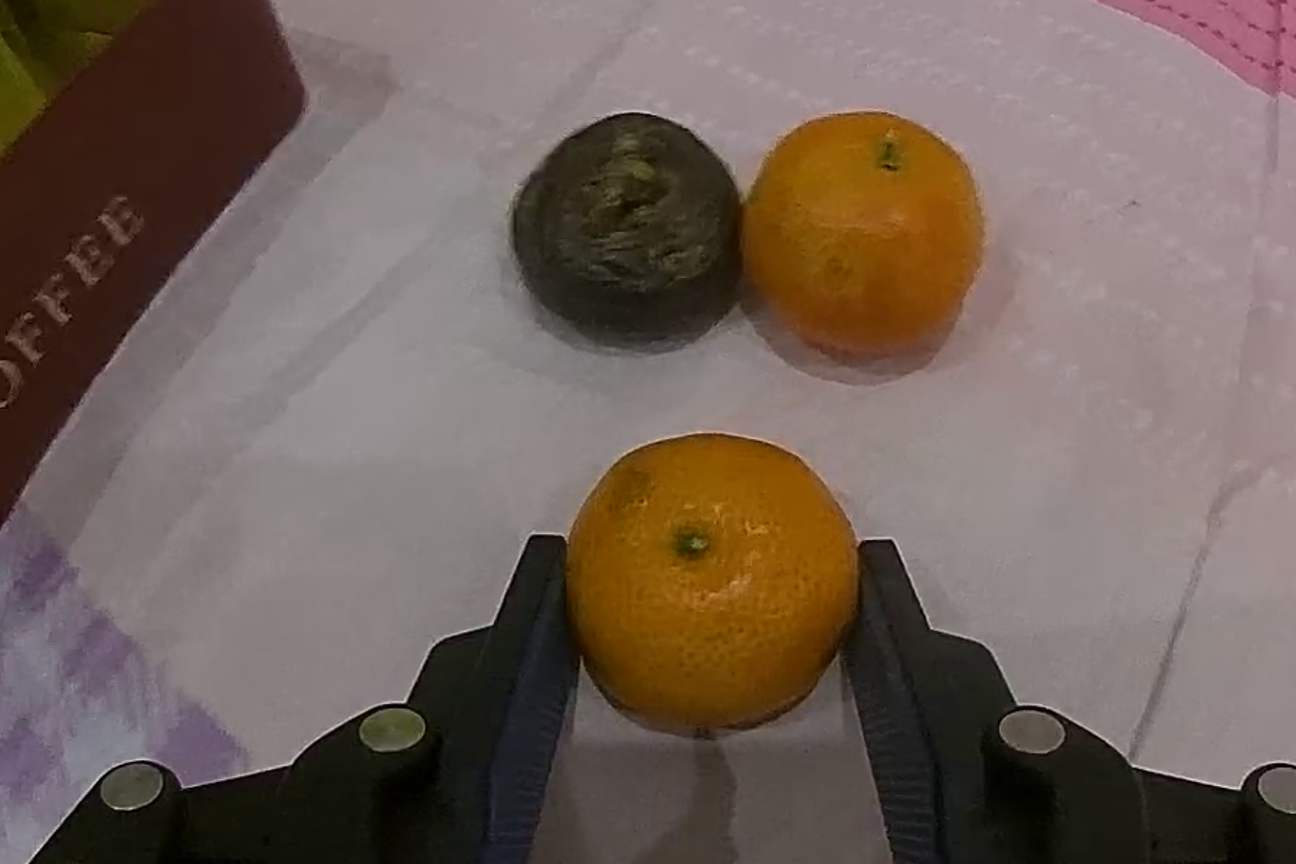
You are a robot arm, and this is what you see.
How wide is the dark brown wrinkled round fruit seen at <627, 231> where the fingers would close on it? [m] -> 0.038 metres
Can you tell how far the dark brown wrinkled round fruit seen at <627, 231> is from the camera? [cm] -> I'd say 14.0 centimetres.
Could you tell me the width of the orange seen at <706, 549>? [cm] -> I'd estimate 3.5 centimetres.
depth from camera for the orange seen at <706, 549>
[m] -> That's 0.099 metres.
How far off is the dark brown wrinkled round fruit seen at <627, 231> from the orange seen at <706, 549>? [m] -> About 0.059 metres apart.
